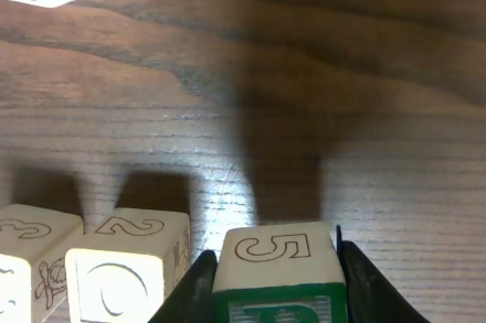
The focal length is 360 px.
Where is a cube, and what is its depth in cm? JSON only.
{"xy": [278, 280], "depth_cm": 7.9}
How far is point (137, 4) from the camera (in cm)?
11.6
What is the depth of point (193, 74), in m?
0.120
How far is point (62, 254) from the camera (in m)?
0.122
